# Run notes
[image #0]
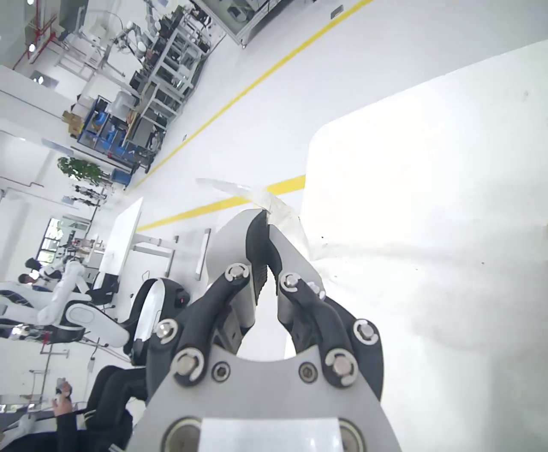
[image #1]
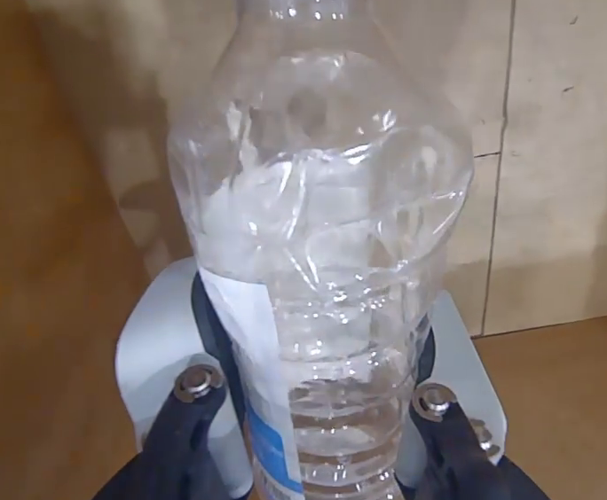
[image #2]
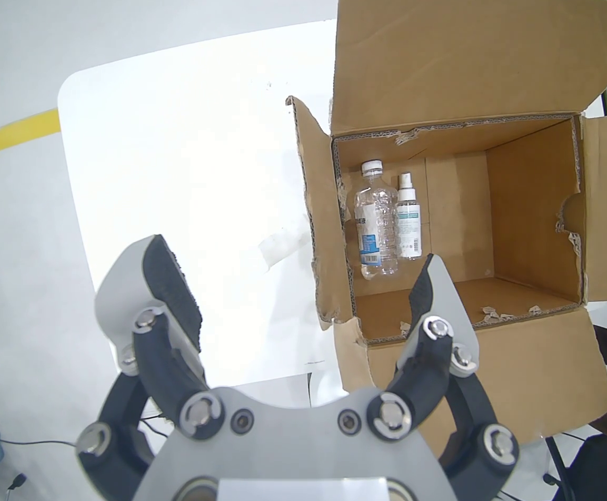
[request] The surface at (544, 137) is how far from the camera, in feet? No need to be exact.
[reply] 1 ft
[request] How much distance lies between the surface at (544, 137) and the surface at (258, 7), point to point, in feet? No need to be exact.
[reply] 4 ft
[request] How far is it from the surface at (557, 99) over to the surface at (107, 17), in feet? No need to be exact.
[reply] 5 ft
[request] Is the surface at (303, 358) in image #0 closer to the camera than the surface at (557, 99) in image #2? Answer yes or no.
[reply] yes
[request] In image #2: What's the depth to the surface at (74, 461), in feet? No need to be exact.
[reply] 4 ft
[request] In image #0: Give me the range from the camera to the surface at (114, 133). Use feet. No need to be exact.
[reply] 15 ft
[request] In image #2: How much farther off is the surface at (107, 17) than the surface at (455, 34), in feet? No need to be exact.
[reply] 2 ft
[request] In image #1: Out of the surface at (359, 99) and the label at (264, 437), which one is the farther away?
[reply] the label at (264, 437)
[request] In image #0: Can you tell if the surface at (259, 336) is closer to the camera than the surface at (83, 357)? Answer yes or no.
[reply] yes
